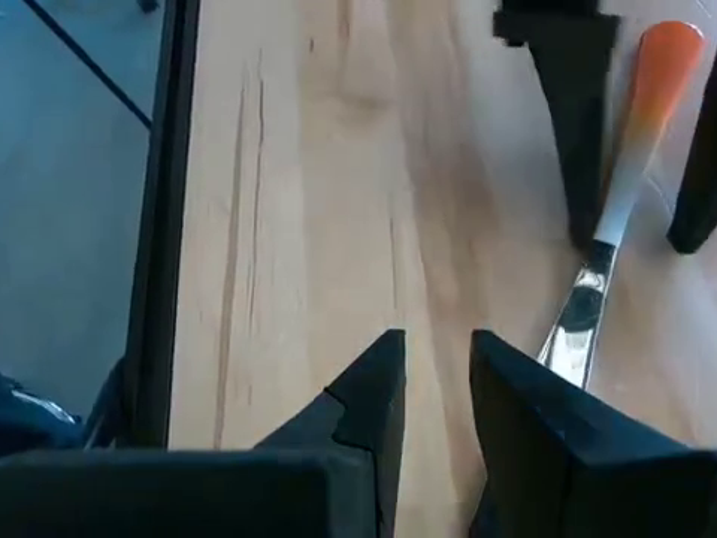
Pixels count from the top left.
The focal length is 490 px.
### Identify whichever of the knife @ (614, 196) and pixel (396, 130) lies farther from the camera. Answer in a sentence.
I think pixel (396, 130).

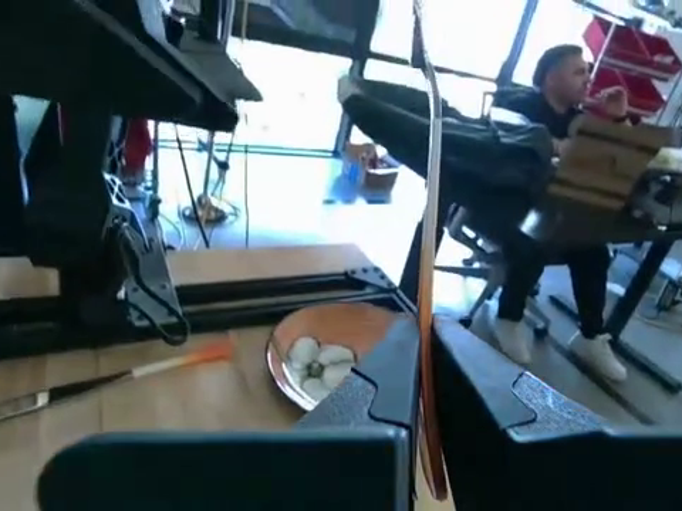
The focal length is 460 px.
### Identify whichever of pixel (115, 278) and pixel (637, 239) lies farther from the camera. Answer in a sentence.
I think pixel (637, 239).

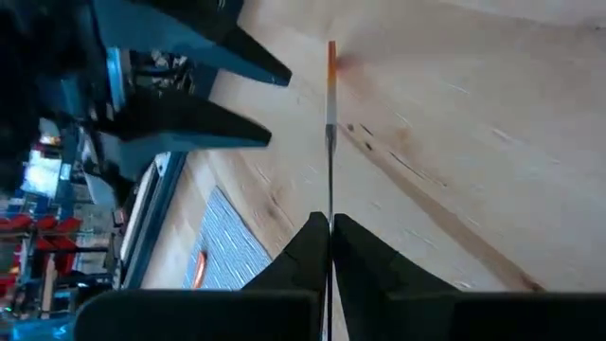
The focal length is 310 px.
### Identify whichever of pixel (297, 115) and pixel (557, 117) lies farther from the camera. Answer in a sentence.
I think pixel (297, 115).

